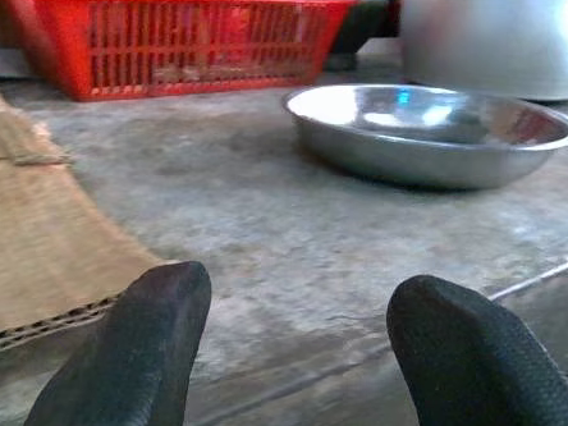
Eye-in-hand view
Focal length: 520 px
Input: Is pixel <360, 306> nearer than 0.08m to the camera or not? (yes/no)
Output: No.
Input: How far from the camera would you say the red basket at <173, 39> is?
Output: 43.9cm.
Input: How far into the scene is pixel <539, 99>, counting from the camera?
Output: 51.5cm.
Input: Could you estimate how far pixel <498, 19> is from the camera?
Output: 47.9cm.
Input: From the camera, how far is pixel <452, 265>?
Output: 20.0cm.
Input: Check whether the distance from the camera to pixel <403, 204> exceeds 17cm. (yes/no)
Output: Yes.
